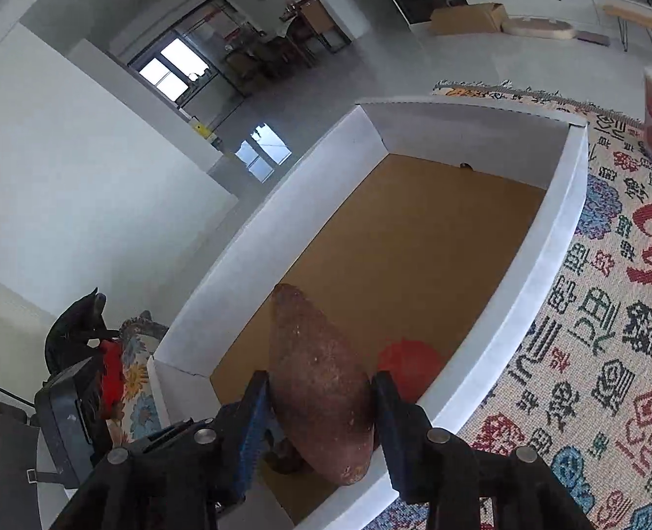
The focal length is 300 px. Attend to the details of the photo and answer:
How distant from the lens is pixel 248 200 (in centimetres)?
201.9

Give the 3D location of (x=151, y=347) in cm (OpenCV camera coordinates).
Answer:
(-59.6, 26.6, 87.4)

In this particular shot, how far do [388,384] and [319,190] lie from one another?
13.57 inches

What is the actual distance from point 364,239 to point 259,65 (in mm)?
4993

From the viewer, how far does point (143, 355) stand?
81.6cm

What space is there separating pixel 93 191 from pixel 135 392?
1.311 meters

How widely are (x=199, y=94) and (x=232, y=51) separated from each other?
3.158ft

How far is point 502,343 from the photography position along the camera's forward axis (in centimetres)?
16.1

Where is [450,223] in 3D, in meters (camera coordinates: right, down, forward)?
(0.141, -0.050, 0.321)

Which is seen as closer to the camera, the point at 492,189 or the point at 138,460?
the point at 138,460

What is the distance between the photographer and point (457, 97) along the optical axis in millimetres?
278

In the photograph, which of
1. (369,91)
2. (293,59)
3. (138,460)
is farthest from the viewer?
(293,59)

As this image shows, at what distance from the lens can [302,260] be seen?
1.400 ft

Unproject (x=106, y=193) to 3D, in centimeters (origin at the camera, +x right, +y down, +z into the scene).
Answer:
(-128.5, -46.7, 140.7)

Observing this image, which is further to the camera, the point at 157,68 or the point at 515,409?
the point at 157,68

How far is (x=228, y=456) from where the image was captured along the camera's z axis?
0.063m

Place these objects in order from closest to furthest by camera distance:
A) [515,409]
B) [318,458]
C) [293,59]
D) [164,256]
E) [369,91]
[318,458] < [515,409] < [164,256] < [369,91] < [293,59]

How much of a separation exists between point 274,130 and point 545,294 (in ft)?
9.267

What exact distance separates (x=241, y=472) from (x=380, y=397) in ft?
0.179

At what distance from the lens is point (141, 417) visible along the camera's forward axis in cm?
61.9

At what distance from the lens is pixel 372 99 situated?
1.235 ft

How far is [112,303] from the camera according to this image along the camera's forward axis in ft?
5.263

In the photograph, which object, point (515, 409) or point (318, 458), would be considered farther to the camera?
point (515, 409)
